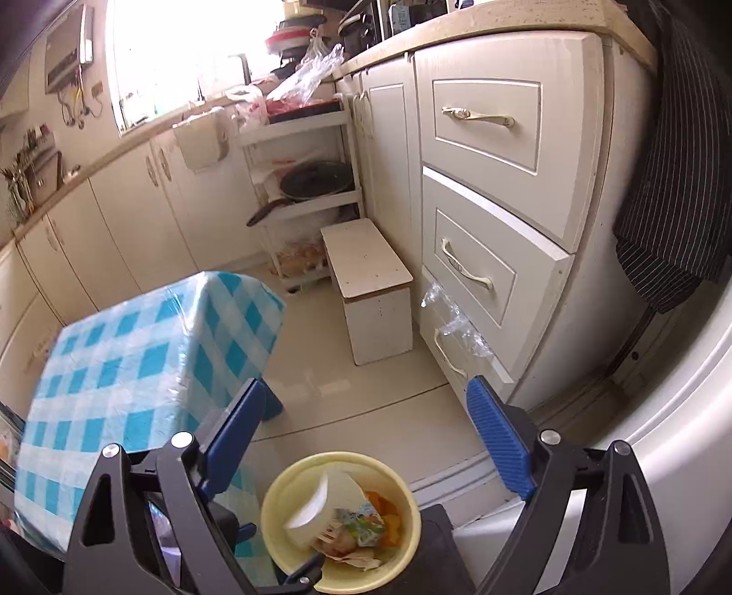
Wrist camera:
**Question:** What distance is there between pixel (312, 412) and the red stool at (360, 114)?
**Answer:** I can't see the red stool here.

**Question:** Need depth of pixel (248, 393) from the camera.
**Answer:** 9.5 cm

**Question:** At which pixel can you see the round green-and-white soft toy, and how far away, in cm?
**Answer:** The camera can't see the round green-and-white soft toy from here.

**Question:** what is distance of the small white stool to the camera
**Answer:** 62.8 cm

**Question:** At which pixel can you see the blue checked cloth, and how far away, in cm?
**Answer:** (137, 357), 31.2 cm

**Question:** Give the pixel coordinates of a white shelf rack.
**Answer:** (320, 203)

